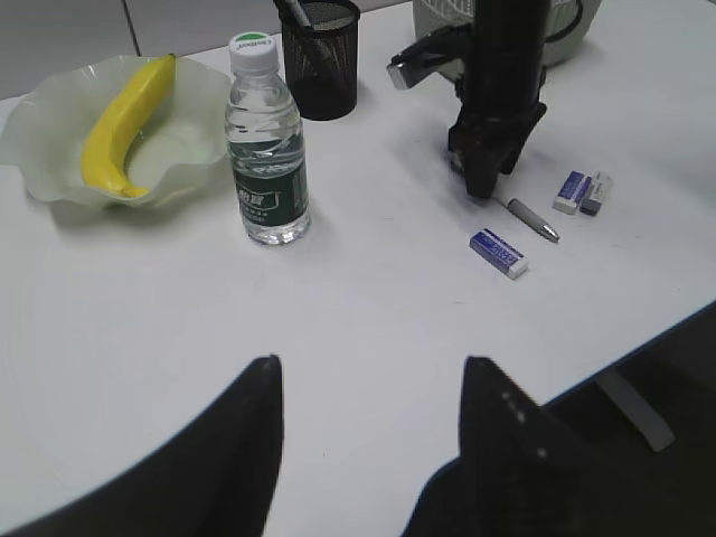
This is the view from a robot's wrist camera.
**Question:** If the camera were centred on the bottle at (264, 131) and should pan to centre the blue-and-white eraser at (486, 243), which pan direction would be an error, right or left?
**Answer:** Left.

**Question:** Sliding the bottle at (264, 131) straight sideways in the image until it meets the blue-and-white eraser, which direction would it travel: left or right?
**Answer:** Right.

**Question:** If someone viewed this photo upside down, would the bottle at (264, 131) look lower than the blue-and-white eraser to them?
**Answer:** Yes.

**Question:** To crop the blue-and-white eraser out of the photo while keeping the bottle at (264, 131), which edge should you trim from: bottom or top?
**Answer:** Bottom.

